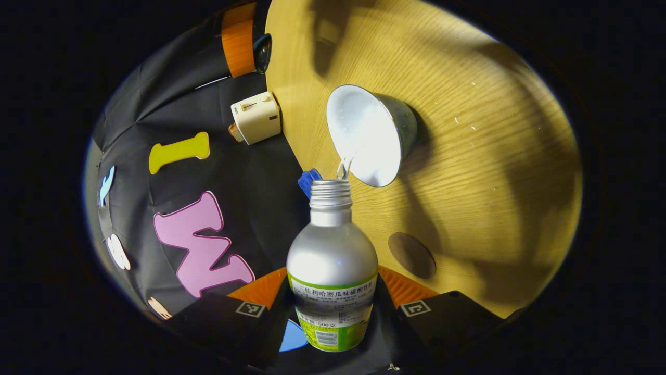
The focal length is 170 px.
How far is the spot at (229,143) from where the picture was taken? Answer in a sentence.
Seen from the camera, the spot at (229,143) lies at a depth of 50.2 cm.
Of the spot at (285,195) and the spot at (449,272), is the latter farther from the camera? Yes or no?
No.
Find the distance between the spot at (334,240) and the camera. Answer in a sentence.
The image puts the spot at (334,240) at a depth of 9.2 cm.
